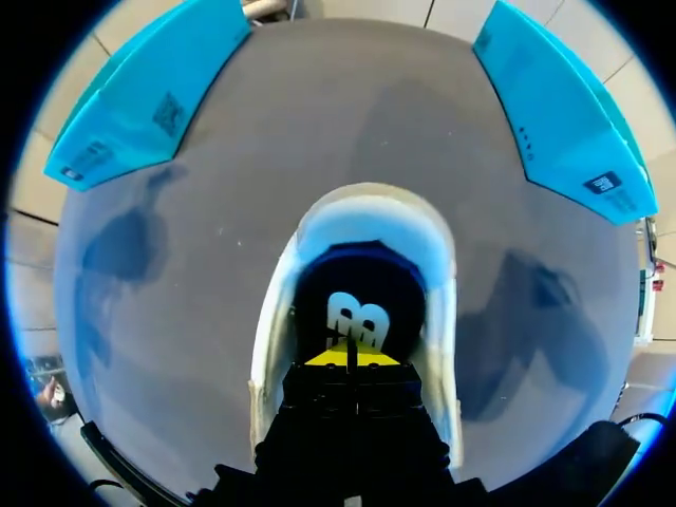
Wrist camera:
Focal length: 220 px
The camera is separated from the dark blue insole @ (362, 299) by 86 mm.
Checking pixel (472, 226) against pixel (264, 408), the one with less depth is pixel (264, 408).
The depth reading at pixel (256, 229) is 170 mm.
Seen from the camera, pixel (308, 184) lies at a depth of 176 mm.
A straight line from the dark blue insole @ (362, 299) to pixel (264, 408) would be 66 mm long.
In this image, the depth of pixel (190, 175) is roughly 173 mm.
